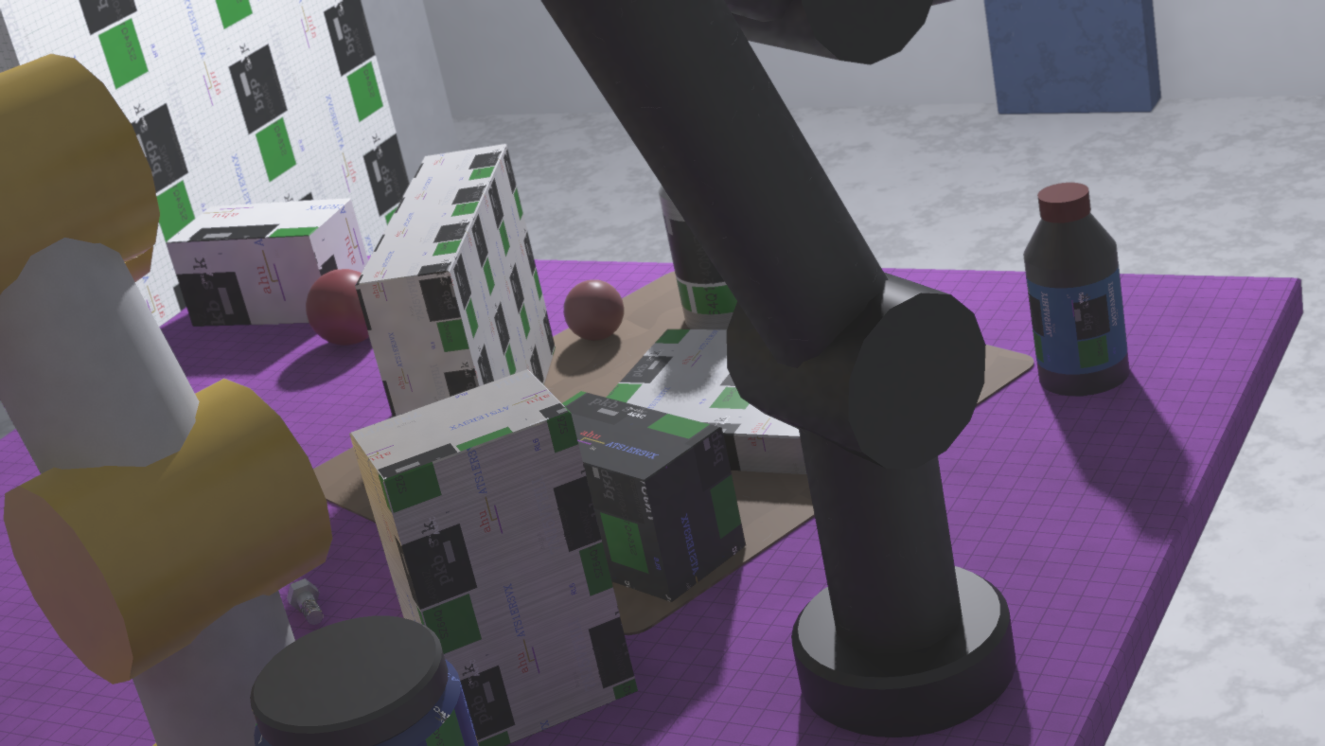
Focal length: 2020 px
the box seen at [657, 493] z-depth: 42 in
the bottle seen at [1075, 296] z distance from camera: 47 in
z offset the ball seen at [337, 308] from the surface at [752, 176]: 25 in
camera range gap the surface at [268, 115] over the surface at [451, 155]: 52 in
the surface at [557, 479] camera distance: 38 in
camera-to-surface at [547, 281] distance: 61 in
distance the ball seen at [337, 308] to the box seen at [657, 493]: 19 in
the surface at [523, 629] z distance from camera: 39 in
